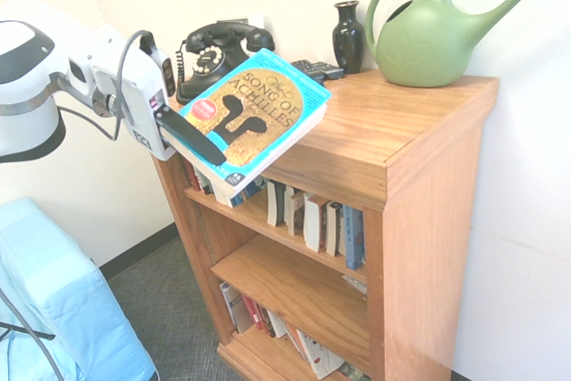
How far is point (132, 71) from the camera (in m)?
0.43
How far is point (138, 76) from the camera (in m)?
0.43
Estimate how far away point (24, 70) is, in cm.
46.0
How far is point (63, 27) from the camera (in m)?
0.51
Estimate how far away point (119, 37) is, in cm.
45.1
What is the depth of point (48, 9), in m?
0.52
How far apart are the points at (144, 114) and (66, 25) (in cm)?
16.1
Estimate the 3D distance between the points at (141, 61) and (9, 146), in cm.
24.3
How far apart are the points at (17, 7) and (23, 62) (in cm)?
10.9
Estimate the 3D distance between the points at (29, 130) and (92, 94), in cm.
10.3
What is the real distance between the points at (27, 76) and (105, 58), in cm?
10.9
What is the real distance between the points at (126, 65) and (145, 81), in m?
0.03
